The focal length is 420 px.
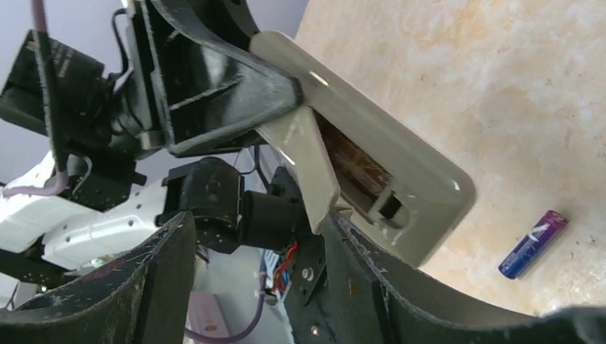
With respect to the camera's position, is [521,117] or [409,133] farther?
[521,117]

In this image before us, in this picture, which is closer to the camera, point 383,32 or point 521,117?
point 521,117

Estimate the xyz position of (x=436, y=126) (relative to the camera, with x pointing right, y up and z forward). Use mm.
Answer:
(100, 34, 326)

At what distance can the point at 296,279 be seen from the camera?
0.455 metres

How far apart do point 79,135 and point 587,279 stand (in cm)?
31.7

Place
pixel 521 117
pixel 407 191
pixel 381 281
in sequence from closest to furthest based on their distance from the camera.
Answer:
pixel 381 281 < pixel 407 191 < pixel 521 117

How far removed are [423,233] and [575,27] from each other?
16.7 cm

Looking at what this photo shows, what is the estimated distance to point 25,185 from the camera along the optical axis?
15.21 inches

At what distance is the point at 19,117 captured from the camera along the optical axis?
10.66 inches

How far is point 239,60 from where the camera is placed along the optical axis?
0.200 meters

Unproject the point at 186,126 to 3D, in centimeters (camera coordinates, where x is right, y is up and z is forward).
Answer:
(-6.2, 2.4, 22.1)

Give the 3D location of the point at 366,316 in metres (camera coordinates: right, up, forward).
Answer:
(0.013, -0.030, 0.090)

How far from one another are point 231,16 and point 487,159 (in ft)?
0.602

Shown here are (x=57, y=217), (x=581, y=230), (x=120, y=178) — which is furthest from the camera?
(x=57, y=217)

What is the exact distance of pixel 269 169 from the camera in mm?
620

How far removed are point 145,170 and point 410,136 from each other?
2.148 ft

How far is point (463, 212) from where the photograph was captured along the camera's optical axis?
15.7 cm

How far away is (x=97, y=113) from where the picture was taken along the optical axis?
0.951 ft

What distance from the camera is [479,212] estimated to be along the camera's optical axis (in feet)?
0.902

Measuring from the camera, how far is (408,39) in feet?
1.255

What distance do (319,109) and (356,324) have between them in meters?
0.108

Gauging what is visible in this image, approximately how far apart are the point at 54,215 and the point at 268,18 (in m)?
0.444

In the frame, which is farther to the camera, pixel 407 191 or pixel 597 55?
pixel 597 55
